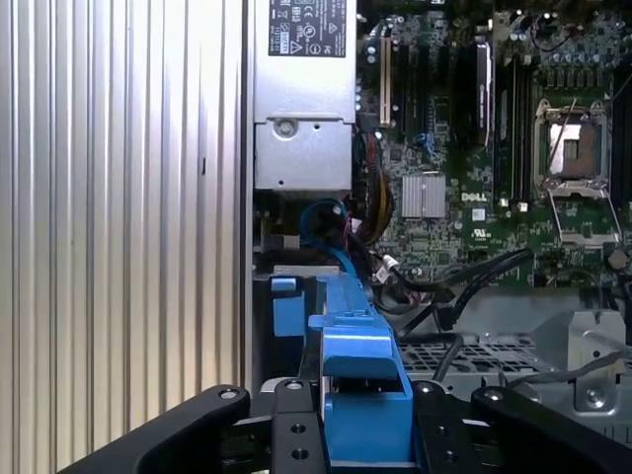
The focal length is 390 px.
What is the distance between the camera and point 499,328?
418 millimetres

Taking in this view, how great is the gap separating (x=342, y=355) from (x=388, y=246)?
11.77 inches

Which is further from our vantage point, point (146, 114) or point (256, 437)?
point (146, 114)

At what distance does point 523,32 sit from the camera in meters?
0.388

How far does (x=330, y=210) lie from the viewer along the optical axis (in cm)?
33.1

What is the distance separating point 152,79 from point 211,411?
40.7 cm

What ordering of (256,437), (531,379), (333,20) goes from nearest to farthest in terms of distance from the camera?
1. (256,437)
2. (333,20)
3. (531,379)

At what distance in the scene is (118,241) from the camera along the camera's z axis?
412 mm

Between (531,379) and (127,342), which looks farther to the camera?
(127,342)

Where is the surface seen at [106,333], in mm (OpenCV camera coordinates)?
(-225, 99, 415)

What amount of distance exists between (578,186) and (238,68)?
0.374 meters

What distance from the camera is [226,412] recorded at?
102 millimetres

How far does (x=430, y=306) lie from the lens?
38.6 centimetres

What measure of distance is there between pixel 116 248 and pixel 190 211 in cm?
8.8

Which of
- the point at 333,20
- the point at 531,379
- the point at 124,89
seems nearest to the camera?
the point at 333,20

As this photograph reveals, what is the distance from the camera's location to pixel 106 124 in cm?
41.0

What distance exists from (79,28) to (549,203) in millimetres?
527

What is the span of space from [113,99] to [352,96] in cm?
29.2

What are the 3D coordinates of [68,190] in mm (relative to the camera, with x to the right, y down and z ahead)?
(-263, -54, 410)

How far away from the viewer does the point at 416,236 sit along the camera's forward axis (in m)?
0.400

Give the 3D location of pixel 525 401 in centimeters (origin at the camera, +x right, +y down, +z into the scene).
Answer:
(5.9, 4.6, 11.0)

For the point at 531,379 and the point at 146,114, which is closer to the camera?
the point at 531,379

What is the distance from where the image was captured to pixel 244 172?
9.91 inches
